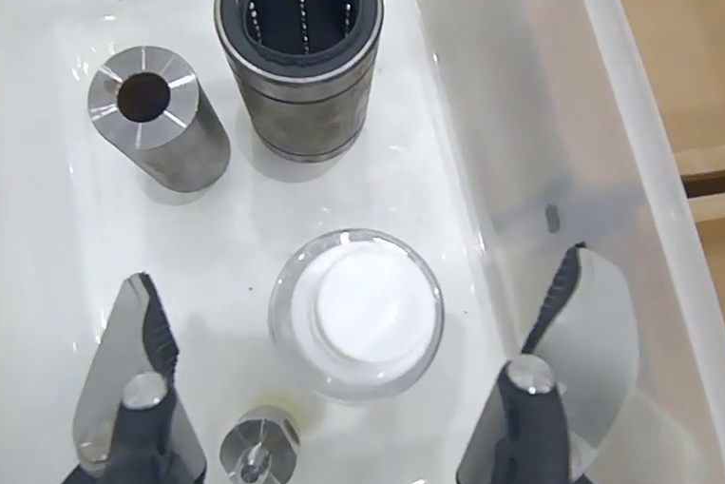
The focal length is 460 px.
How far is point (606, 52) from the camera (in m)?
0.107
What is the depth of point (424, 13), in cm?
21.1
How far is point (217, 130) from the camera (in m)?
0.180
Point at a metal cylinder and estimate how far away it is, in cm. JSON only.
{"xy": [299, 4], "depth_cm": 15.2}
